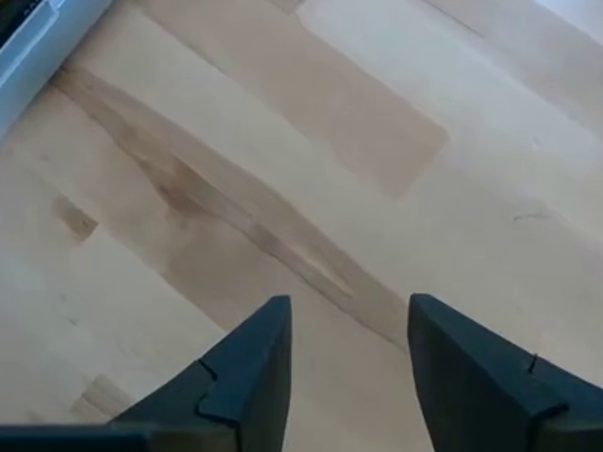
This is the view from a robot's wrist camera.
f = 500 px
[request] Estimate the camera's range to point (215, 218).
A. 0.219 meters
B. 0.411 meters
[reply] A.
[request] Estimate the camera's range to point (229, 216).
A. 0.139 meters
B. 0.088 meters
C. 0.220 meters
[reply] C.
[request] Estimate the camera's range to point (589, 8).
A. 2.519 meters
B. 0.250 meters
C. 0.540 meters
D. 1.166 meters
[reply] B.
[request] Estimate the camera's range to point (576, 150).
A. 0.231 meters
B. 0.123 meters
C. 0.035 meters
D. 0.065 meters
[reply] A.
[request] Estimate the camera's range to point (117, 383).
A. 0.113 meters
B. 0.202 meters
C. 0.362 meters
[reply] B.
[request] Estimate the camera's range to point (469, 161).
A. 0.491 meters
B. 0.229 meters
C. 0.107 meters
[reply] B.
